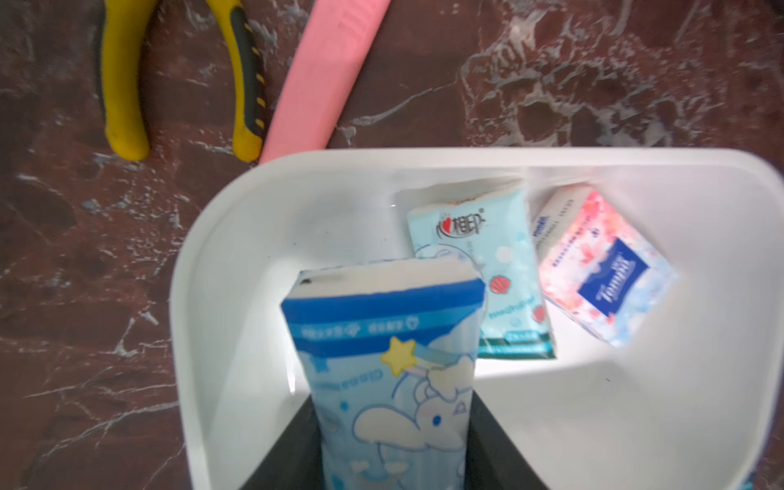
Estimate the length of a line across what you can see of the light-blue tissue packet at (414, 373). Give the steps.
Actual size ≈ 4.4 cm
Edges: (305, 373), (474, 373)
Size in pixels = 474 - 305 = 169 px
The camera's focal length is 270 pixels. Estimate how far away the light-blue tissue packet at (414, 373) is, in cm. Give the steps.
Depth = focal length × actual size / size in pixels = 270 × 4.4 / 169 = 7.0 cm
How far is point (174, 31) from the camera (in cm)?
12.7
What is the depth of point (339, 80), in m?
0.13
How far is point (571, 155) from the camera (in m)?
0.10
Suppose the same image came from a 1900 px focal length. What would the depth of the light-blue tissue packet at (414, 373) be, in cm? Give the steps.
Depth = focal length × actual size / size in pixels = 1900 × 4.4 / 169 = 49.5 cm
